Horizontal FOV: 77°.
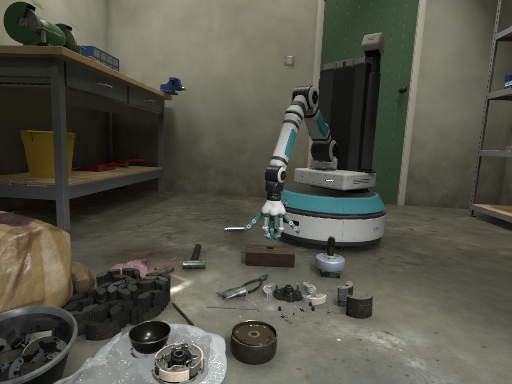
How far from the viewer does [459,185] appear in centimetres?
291.5

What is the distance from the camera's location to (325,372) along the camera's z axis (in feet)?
2.325

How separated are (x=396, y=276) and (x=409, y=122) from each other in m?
2.022

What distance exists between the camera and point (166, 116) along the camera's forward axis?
306.0 centimetres

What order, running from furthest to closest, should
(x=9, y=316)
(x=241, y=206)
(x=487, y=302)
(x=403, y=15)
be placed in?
(x=403, y=15) > (x=241, y=206) > (x=487, y=302) > (x=9, y=316)

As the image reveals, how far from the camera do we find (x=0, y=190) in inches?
66.49

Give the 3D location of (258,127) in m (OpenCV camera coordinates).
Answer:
(0.023, -0.597, 2.999)

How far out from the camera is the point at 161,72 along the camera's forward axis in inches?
118.40

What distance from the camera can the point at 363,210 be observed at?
4.988ft

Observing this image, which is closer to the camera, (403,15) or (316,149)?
(316,149)

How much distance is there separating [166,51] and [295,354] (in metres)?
2.922

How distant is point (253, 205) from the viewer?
264.2 cm

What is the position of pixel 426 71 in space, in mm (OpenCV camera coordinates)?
(1478, -1045, 2809)

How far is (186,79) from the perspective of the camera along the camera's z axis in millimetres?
2996

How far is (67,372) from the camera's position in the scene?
26.55 inches

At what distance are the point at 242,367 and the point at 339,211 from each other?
934 mm

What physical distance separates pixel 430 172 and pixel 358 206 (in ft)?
5.881

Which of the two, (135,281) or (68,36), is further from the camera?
(68,36)

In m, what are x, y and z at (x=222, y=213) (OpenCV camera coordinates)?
(-0.236, 0.152, 2.285)

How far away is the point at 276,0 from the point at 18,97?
214.7cm

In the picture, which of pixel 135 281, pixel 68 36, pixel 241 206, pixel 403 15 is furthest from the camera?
pixel 403 15

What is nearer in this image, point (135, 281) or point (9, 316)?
point (9, 316)

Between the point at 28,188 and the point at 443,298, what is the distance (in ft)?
6.355
